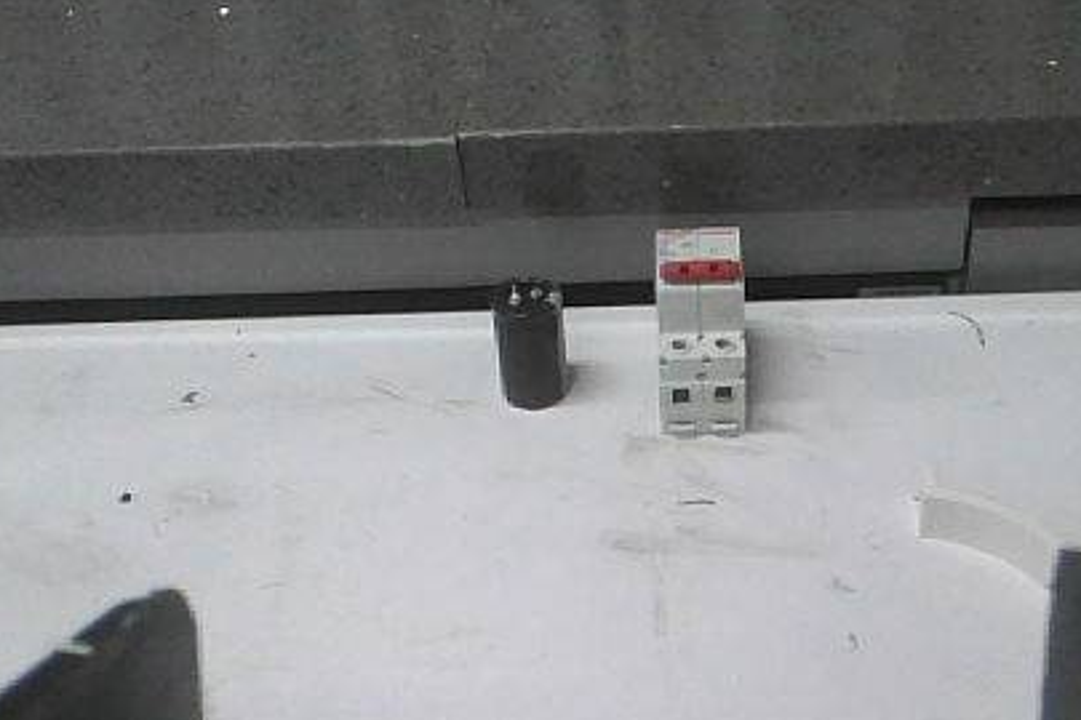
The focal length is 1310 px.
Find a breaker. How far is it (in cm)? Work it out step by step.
Position in the image: (703, 281)
Edge pixels: (697, 230), (704, 430)
Span in pixels = sqrt((704 - 697)^2 + (430 - 230)^2) = 200 px
Actual span: about 8.2 cm
Depth = focal length * actual span / span in pixels = 1310 * 8.2 / 200 = 53.7 cm
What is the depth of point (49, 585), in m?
0.502
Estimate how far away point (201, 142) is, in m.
0.580
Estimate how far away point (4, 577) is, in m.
0.508
